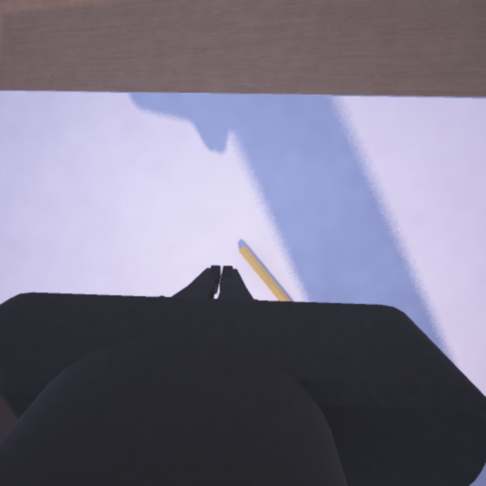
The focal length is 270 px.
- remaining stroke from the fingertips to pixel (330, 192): 8.9 centimetres
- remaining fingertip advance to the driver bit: 7.7 centimetres
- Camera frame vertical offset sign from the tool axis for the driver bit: Down
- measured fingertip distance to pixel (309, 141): 14.8 centimetres
